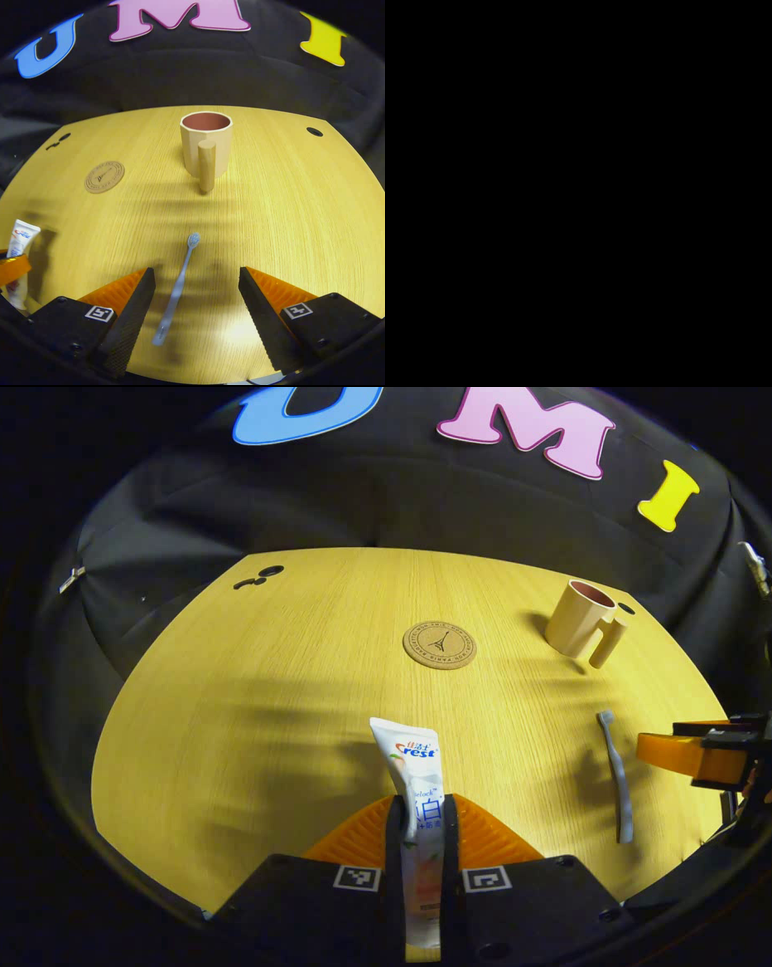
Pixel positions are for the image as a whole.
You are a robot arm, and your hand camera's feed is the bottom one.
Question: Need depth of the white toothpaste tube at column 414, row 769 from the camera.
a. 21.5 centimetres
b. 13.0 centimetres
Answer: b. 13.0 centimetres

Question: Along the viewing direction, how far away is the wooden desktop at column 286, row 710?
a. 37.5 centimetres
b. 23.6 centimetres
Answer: b. 23.6 centimetres

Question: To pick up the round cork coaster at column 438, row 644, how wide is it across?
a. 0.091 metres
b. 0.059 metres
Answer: a. 0.091 metres

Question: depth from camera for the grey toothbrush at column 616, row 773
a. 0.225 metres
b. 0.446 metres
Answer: a. 0.225 metres

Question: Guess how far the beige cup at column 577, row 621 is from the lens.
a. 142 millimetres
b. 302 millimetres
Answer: b. 302 millimetres

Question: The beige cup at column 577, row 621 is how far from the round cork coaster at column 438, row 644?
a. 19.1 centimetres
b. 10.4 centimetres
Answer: a. 19.1 centimetres

